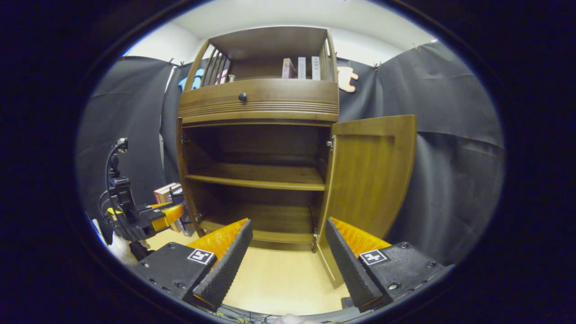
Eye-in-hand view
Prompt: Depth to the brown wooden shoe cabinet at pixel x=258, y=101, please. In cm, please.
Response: 37.7 cm

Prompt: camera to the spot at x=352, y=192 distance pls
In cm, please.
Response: 28.3 cm

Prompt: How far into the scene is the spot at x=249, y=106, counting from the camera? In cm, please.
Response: 38.0 cm

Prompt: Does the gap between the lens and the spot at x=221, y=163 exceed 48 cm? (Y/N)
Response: Y

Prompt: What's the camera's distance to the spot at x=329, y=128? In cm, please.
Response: 42.8 cm

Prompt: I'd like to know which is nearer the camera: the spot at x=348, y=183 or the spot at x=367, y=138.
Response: the spot at x=367, y=138

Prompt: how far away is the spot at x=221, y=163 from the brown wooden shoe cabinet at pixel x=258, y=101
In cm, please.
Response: 49.4 cm

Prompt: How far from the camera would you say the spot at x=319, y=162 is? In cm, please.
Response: 63.1 cm

